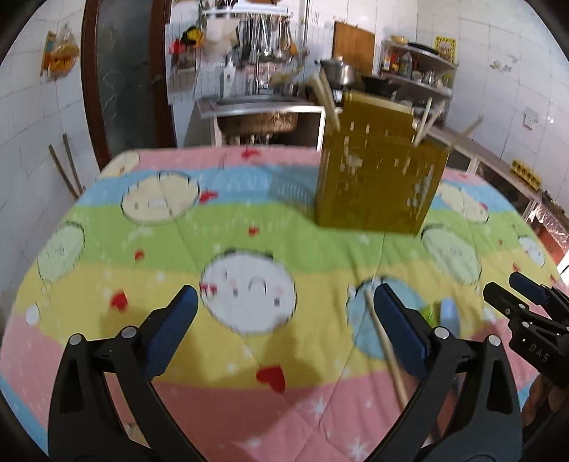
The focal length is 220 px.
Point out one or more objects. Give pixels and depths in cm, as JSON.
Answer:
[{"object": "steel sink", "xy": [257, 119], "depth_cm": 100.4}]

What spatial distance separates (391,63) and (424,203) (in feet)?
6.62

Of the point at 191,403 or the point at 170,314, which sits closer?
the point at 170,314

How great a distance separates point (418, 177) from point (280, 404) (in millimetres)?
271

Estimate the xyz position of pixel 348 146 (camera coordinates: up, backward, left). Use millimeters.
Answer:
(83, -211, -66)

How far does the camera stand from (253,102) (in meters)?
1.04

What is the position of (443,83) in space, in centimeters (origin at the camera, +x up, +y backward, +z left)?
(130.3, -127.7, -144.6)

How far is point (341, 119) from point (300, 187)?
12.6 cm

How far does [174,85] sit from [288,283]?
4.875 ft

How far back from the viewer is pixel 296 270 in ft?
0.74

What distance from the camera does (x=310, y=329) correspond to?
0.578ft

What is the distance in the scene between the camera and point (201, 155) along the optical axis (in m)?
0.42

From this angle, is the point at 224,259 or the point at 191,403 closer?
the point at 191,403

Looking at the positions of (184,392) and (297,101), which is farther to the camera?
(297,101)

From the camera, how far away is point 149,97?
1.06 metres

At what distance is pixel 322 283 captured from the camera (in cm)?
21.5

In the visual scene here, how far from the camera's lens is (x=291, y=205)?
30.5 centimetres

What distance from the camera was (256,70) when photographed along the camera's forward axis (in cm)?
118.6
